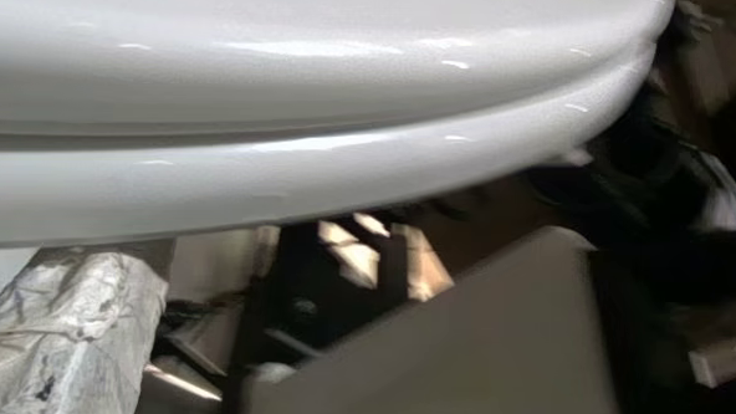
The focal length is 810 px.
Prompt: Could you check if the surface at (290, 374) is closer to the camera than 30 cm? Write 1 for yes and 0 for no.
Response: 0

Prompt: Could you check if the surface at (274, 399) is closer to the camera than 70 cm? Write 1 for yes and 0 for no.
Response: 1

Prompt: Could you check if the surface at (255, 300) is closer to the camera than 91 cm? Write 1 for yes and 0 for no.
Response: 1

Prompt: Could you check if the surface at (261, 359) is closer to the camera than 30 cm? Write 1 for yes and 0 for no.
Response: 0

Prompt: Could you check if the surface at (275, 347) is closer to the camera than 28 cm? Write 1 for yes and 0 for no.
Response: 0

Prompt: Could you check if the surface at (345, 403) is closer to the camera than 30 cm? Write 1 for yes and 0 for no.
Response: 0

